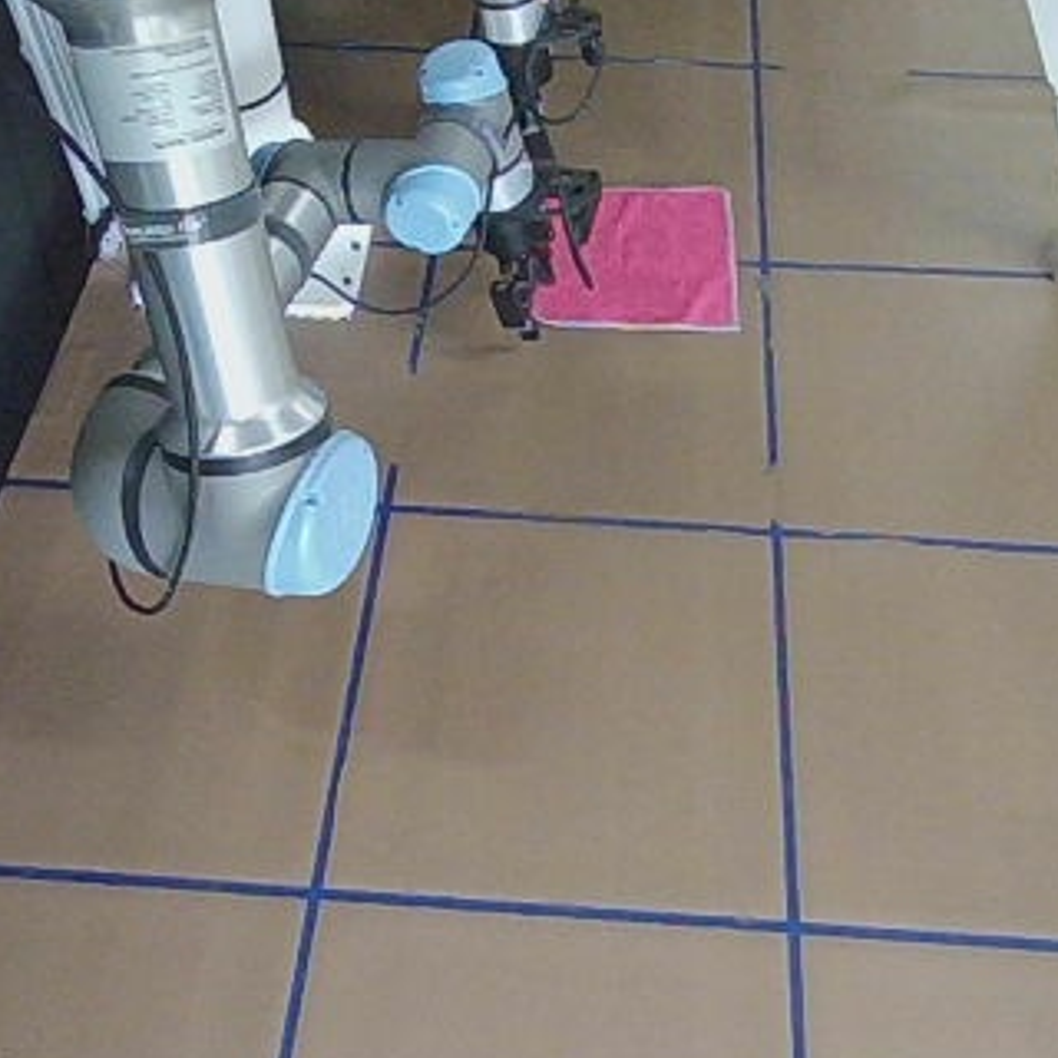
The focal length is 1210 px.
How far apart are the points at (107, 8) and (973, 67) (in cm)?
138.9
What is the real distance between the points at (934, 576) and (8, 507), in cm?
94.0
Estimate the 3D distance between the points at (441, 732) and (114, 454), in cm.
40.2
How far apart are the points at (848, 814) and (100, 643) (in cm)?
71.1
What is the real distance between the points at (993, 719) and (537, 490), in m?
0.496
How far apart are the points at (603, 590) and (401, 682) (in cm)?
21.8
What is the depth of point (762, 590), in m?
1.193
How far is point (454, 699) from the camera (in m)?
1.125
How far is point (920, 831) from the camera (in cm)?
105.4
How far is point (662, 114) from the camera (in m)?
1.632
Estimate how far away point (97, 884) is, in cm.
102.5
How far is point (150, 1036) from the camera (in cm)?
95.6
